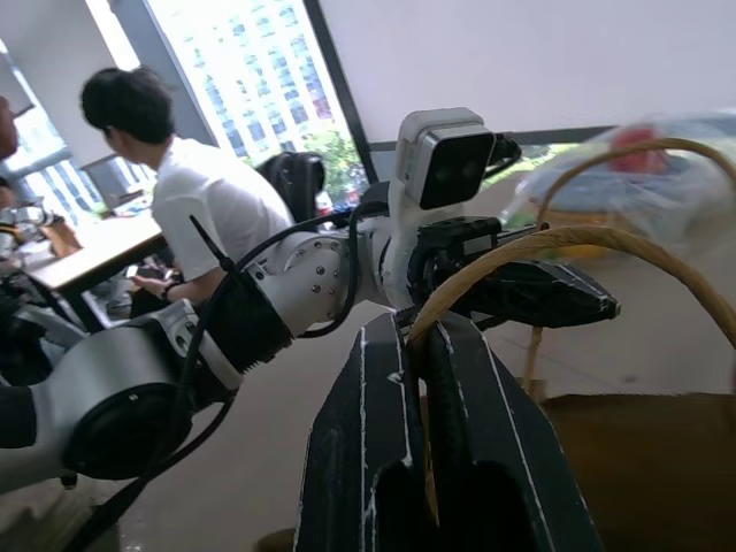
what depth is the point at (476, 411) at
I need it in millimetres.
64mm

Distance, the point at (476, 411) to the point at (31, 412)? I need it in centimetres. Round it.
27cm

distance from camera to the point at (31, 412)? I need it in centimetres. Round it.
24cm

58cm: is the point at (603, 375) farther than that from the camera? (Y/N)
N

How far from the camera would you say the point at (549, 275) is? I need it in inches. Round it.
7in

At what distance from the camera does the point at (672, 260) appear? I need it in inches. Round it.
4in

